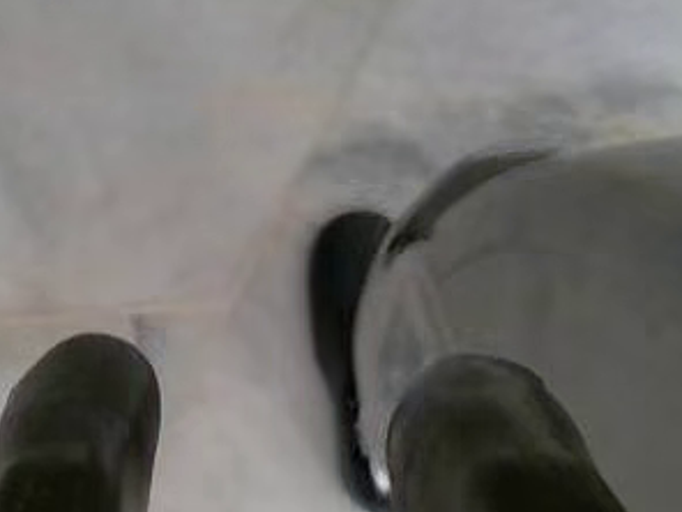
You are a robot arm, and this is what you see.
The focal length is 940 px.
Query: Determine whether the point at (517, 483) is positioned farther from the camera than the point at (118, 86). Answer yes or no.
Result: no
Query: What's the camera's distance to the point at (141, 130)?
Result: 61.1 centimeters from the camera.
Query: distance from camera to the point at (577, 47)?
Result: About 62.7 centimeters.
